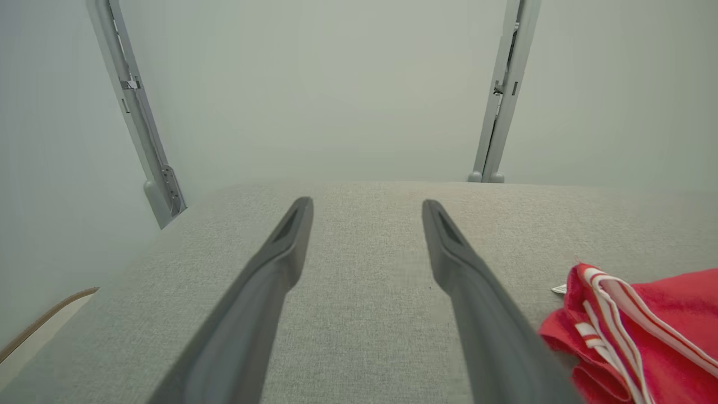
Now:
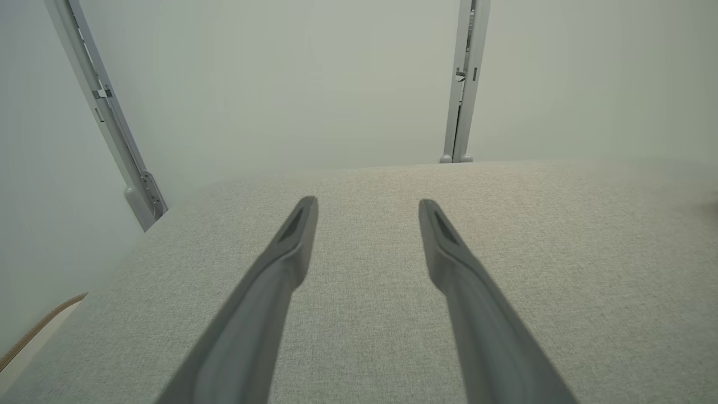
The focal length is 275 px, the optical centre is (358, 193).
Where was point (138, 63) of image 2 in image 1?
[168, 57]
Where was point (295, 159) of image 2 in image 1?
[317, 165]
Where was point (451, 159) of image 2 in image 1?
[480, 177]
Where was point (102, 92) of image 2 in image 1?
[132, 83]
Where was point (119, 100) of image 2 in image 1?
[146, 92]
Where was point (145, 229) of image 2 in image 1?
[161, 226]
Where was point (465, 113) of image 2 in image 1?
[500, 129]
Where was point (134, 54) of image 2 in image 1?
[165, 48]
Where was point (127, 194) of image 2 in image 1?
[146, 187]
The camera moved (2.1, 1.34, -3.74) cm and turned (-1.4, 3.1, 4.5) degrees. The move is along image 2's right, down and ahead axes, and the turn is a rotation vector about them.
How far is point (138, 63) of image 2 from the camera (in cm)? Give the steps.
Same point in image 1: (168, 57)
Lens distortion: too large to triangulate
Depth ~ 71.2 cm
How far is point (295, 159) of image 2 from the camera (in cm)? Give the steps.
Same point in image 1: (317, 165)
Lens distortion: small
Without the rotation = (317, 165) rotated by (1.4, -3.1, -4.5) degrees = (299, 162)
Disparity in x = 299 - 295 = 4 px, too small to triangulate
Depth ~ 88.0 cm
